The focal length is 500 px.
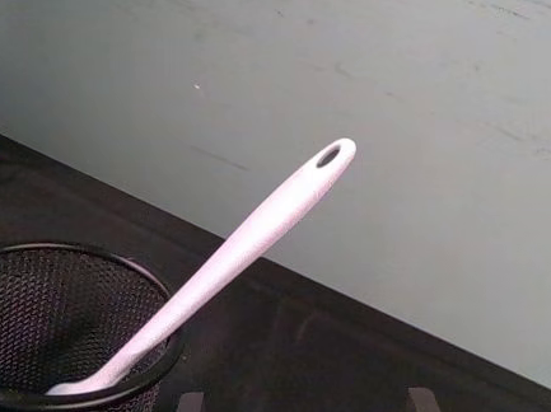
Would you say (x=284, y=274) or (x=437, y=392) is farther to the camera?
(x=284, y=274)

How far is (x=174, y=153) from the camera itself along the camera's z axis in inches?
30.59

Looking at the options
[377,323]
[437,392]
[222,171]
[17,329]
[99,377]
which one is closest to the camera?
[99,377]

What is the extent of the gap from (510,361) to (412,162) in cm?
33.7

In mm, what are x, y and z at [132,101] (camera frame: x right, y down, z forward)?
(-217, -160, 767)

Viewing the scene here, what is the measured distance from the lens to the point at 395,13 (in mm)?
622

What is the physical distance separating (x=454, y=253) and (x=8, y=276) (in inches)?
24.37

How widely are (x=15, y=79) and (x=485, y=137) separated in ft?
2.36

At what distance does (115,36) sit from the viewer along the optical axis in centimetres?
74.0

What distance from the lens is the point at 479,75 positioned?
616 millimetres

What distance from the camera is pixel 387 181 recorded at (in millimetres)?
695

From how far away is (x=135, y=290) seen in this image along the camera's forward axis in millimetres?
212

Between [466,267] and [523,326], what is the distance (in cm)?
11.9

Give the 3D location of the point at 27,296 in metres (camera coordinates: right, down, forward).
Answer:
(-0.103, 0.038, 0.205)

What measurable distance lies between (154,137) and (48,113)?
0.19m

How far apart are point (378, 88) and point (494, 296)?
0.34 metres

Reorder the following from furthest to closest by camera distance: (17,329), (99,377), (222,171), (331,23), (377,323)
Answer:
(222,171), (331,23), (377,323), (17,329), (99,377)

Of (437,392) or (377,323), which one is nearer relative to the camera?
(437,392)

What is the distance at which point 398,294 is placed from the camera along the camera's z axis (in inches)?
29.54

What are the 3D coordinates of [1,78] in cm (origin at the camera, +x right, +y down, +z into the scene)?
(-45.0, -21.0, 82.1)

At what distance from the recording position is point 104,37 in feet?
2.44

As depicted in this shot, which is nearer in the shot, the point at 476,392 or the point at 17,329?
the point at 17,329

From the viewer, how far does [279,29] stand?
26.37 inches
